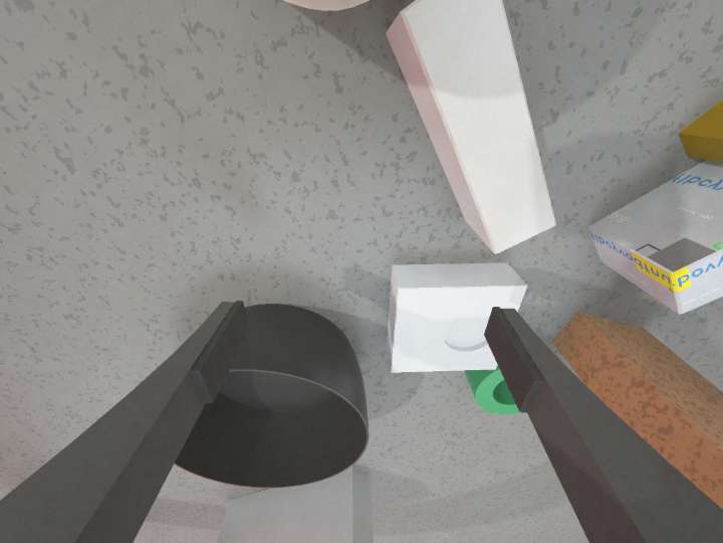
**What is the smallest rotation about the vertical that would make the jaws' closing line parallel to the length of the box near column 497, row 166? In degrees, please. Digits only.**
59

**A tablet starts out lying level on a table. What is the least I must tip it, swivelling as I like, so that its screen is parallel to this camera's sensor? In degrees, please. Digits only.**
33

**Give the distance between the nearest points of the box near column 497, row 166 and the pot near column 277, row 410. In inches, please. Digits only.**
3

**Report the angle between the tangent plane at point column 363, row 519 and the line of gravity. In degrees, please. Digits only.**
0

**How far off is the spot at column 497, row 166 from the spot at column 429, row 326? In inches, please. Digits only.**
3

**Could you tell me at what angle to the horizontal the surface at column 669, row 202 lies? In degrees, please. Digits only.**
90

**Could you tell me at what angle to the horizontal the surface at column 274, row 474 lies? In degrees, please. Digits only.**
89

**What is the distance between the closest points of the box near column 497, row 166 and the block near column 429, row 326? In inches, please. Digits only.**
1

